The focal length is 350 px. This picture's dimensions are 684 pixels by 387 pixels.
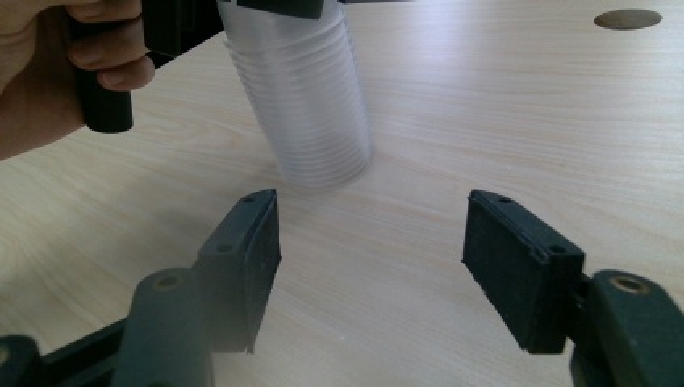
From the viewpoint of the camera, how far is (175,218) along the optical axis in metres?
0.25

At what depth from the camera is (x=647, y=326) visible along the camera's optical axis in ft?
0.18

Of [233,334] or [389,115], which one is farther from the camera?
[389,115]

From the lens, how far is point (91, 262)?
239 mm

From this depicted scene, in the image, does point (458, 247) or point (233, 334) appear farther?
point (458, 247)

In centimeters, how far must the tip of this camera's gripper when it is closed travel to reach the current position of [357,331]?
7.6

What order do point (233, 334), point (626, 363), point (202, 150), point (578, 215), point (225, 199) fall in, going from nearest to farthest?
point (626, 363), point (233, 334), point (578, 215), point (225, 199), point (202, 150)

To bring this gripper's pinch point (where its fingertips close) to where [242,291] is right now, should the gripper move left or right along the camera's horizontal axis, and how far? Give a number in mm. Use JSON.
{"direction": "left", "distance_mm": 29}

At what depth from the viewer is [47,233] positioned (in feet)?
0.90

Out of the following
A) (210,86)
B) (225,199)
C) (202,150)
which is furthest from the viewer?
(210,86)

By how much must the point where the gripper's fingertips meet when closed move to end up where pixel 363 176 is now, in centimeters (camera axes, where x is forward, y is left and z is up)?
(12.8, -0.6, 1.8)

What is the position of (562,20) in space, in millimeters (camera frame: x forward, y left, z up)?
(347, -220, 173)

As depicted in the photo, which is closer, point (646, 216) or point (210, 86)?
point (646, 216)

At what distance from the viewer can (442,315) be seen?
15.9cm

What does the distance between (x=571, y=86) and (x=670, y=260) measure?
158mm

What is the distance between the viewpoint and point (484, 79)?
0.30 m

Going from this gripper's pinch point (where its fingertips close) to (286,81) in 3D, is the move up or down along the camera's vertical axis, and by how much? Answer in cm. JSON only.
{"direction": "up", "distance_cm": 6.6}

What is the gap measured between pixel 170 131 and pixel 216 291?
1.096 ft

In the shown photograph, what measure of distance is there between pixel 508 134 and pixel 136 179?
0.986ft

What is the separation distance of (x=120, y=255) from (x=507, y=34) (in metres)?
0.39

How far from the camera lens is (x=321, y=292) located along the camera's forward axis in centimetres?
18.1

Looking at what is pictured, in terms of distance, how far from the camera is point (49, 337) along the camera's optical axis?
7.85 inches

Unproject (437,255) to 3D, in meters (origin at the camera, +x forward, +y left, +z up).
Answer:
(0.182, -0.050, -0.033)

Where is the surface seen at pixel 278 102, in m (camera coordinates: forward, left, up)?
(0.196, 0.035, 0.051)

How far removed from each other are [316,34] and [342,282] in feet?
0.42

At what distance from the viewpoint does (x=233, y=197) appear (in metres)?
0.26

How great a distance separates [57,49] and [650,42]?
1.359ft
